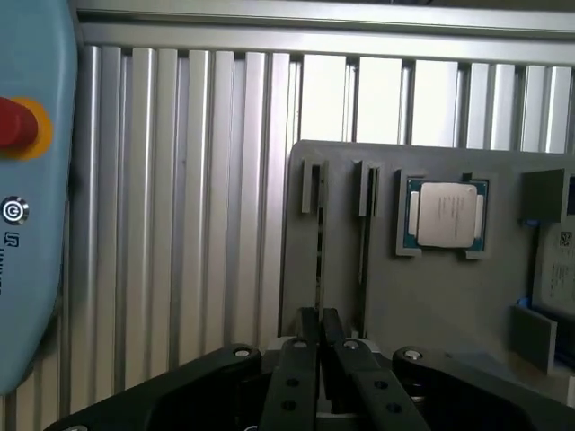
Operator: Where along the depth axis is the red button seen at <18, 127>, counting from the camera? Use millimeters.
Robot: 192 mm
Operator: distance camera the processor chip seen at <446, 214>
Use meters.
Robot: 0.230 m
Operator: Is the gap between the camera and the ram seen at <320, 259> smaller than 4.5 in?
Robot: nope
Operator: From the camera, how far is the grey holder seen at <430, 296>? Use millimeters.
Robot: 246 mm
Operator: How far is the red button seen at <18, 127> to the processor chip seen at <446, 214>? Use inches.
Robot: 10.2 in
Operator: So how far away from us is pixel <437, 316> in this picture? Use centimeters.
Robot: 24.6 cm
